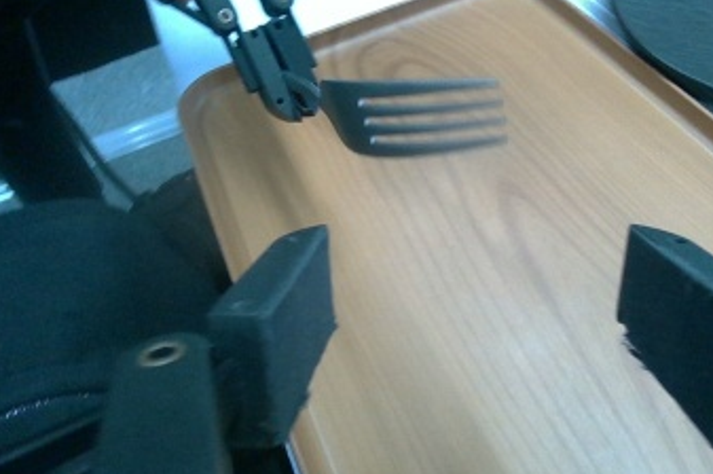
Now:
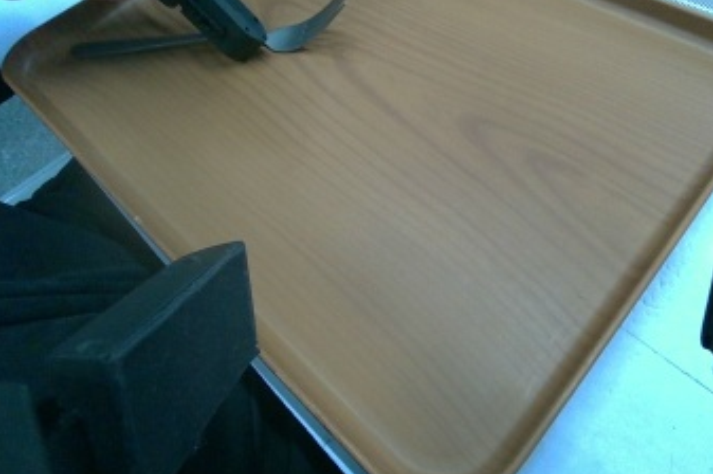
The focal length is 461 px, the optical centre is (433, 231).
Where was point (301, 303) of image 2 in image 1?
out of view
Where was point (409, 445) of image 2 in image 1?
out of view
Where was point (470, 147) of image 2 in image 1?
[627, 378]
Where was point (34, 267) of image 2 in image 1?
[144, 331]
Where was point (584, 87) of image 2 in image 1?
out of view
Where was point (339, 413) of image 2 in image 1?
out of view
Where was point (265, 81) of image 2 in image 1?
[420, 202]
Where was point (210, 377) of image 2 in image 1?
on the gripper
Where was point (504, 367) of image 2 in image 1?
out of view
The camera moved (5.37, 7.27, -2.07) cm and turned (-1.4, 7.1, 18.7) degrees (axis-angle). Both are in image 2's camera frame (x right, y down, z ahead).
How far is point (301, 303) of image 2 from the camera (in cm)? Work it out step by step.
Same point in image 1: out of view, so can't triangulate
Estimated depth ≈ 19.3 cm
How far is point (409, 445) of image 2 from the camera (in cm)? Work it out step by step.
Same point in image 1: out of view, so can't triangulate
Estimated depth ≈ 16.2 cm
